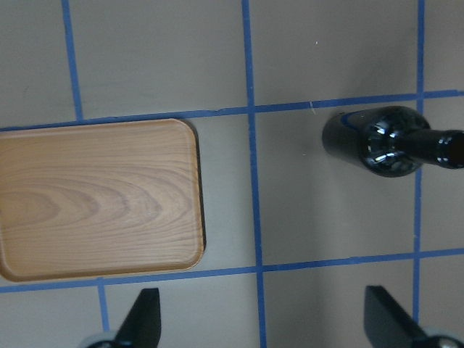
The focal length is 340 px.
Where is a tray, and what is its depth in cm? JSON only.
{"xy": [100, 199], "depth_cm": 49.6}
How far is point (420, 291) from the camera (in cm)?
52.9
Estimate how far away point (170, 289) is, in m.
0.52
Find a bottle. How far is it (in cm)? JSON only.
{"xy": [390, 141], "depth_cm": 32.1}
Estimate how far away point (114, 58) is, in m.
0.47
